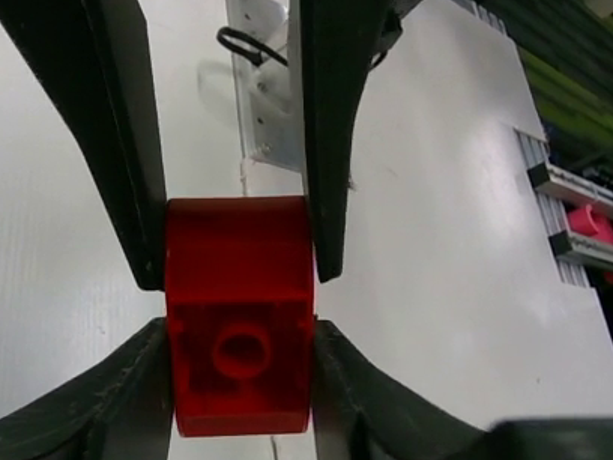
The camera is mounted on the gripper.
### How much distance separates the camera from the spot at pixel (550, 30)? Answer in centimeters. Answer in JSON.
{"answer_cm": 421.9}

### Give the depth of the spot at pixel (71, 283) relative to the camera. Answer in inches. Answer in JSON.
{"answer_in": 14.1}

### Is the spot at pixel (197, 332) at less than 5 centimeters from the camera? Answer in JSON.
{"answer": false}

